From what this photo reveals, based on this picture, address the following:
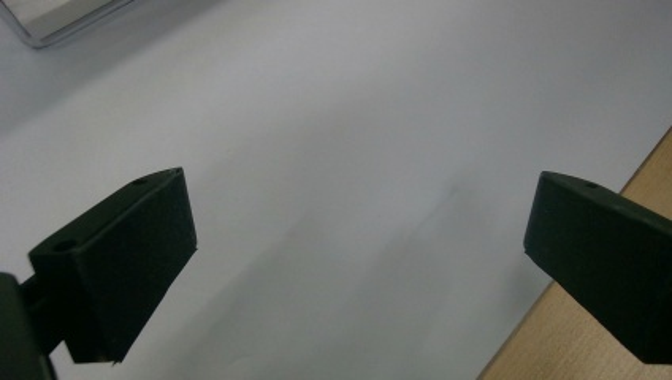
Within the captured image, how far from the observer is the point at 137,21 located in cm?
19.0

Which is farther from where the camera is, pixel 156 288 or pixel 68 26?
pixel 68 26

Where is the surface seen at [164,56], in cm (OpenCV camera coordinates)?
(-8.9, -6.9, 17.7)

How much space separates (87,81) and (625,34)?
10.61 inches

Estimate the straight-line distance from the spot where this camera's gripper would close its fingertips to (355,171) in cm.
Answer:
3.1

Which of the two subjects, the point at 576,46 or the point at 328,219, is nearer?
the point at 328,219

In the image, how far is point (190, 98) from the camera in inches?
6.41

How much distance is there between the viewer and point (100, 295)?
0.05m

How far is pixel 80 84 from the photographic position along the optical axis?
17.0cm

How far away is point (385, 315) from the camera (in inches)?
4.56

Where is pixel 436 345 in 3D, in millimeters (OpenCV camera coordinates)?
(33, 51, 111)

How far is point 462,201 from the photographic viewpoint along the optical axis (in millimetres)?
133

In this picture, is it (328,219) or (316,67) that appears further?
(316,67)

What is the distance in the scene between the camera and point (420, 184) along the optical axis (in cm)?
13.7

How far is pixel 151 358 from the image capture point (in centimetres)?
11.3

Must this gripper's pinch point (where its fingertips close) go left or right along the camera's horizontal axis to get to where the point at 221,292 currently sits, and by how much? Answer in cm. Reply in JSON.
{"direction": "left", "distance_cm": 5.1}

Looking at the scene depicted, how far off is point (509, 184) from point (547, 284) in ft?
0.13

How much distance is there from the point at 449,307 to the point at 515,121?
8.7 centimetres

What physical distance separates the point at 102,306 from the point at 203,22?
175 mm

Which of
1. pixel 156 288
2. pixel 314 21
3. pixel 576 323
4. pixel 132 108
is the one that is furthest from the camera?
pixel 314 21

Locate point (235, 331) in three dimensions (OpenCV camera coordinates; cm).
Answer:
(-3.4, 4.8, 11.6)

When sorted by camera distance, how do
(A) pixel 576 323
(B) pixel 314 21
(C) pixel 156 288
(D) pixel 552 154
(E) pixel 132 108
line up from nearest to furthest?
(C) pixel 156 288 < (A) pixel 576 323 < (D) pixel 552 154 < (E) pixel 132 108 < (B) pixel 314 21

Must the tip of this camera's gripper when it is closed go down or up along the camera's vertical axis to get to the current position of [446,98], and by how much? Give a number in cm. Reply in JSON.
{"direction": "up", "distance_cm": 4.4}

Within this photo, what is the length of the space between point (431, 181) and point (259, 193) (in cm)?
6.9

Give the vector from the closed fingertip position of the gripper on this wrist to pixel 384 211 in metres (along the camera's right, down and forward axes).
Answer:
(0.009, 0.006, 0.021)

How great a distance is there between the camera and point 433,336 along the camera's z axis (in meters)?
0.11

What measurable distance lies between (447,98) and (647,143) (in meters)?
0.08
